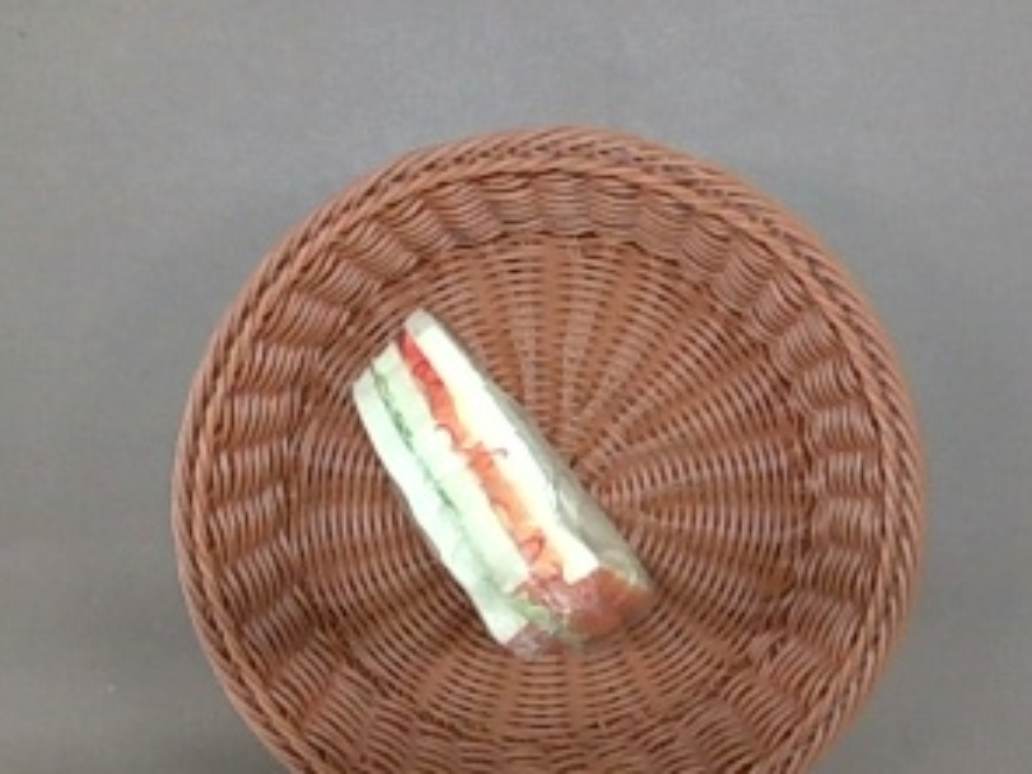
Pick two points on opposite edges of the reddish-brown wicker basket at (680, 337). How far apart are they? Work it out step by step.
Real span ≈ 29.0 cm
Edges: (176, 499), (921, 499)
Span in pixels = 921 - 176 = 745 px
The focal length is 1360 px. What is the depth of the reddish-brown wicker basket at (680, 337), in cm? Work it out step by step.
Distance from the camera = focal length × real span / span in pixels = 1360 × 29.0 / 745 = 52.9 cm
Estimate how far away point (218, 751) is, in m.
0.60
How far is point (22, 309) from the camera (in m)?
0.58
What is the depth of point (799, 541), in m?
0.57
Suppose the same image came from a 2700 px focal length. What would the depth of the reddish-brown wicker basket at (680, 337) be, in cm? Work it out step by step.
Distance from the camera = focal length × real span / span in pixels = 2700 × 29.0 / 745 = 105.1 cm
